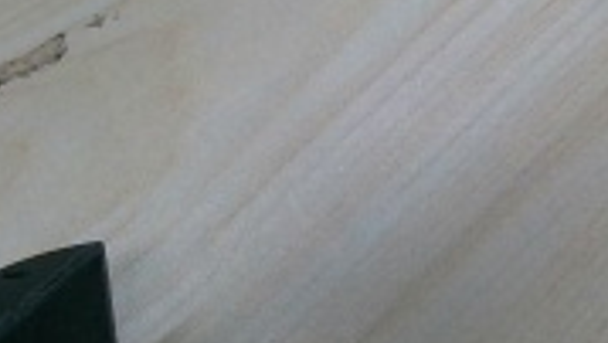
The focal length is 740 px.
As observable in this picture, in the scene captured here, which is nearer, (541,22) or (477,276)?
(477,276)

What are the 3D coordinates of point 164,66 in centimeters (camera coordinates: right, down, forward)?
(-2.2, -1.7, 12.7)

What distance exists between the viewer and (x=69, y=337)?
0.08 m

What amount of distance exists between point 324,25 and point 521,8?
3.4 centimetres

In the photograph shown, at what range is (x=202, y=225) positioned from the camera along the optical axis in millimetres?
111

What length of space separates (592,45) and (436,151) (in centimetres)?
3.4

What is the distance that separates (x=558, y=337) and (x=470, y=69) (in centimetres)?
4.7

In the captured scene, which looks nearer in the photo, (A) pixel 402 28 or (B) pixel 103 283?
(B) pixel 103 283

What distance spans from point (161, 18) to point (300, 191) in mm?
43

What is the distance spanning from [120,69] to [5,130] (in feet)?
0.07

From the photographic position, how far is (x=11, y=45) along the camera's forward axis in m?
0.13

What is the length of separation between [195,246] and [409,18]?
5.3 cm

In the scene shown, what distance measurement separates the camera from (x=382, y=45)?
0.12 m

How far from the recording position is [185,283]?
107mm

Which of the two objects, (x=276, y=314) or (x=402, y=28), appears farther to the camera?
(x=402, y=28)

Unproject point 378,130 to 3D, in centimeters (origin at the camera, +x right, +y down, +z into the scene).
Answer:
(1.2, -0.6, 11.6)

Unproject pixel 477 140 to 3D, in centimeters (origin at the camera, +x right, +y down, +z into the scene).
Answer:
(2.7, -0.5, 11.3)

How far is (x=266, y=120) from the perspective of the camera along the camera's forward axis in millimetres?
119

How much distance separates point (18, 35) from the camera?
13.4 centimetres

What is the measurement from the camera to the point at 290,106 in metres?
0.12

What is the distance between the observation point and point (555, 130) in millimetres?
112
